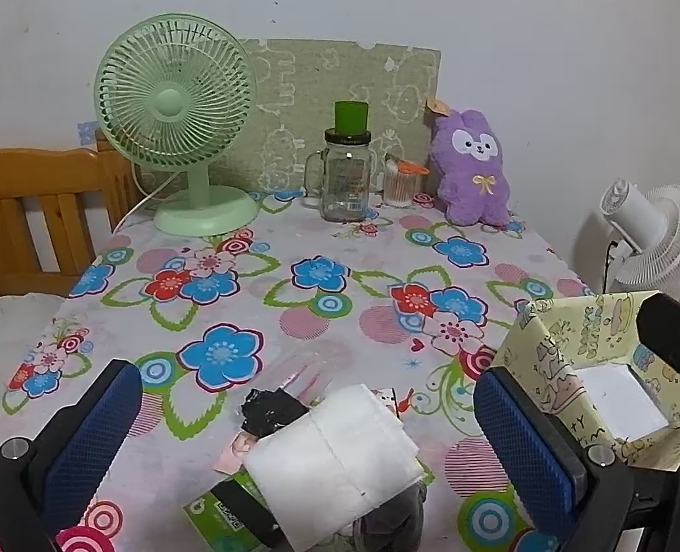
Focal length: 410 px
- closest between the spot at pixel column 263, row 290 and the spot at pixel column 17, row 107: spot at pixel column 263, row 290
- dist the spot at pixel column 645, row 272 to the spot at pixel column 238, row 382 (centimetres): 83.3
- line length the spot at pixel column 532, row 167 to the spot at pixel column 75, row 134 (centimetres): 93.5
